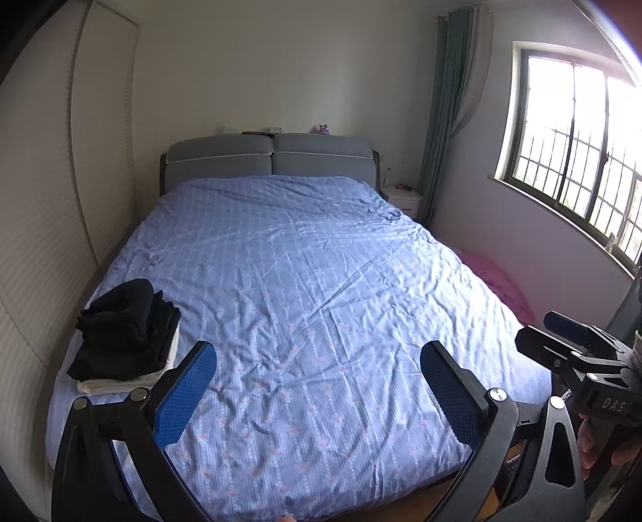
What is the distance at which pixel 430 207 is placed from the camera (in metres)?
2.175

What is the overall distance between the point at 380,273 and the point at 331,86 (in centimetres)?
181.5

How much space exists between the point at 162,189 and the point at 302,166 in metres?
1.151

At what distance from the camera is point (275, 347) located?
0.620 metres

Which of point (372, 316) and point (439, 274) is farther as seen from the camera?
point (439, 274)

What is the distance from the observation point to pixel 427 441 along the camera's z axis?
0.442m

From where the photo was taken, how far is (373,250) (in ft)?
3.559

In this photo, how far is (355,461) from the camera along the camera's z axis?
407 mm

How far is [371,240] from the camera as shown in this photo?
116.5 cm

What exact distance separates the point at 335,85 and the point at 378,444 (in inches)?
94.52

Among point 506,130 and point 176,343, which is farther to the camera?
point 506,130

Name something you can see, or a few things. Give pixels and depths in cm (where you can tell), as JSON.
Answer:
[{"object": "barred window", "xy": [582, 145]}, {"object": "blue bedspread", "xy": [305, 281], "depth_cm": 85.4}, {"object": "green curtain", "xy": [445, 121], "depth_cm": 162.6}, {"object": "grey headboard", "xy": [269, 159], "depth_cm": 176.6}, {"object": "white nightstand", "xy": [403, 199], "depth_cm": 217.3}]

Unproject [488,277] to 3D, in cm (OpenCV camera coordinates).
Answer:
(122.0, 2.4, 144.9)

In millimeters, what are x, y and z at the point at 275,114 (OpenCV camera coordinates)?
(-351, -1358, 1778)

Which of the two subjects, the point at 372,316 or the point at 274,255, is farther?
the point at 274,255

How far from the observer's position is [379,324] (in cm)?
72.8

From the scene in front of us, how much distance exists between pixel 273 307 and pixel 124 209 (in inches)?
75.87

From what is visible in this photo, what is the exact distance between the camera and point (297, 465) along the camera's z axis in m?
0.396
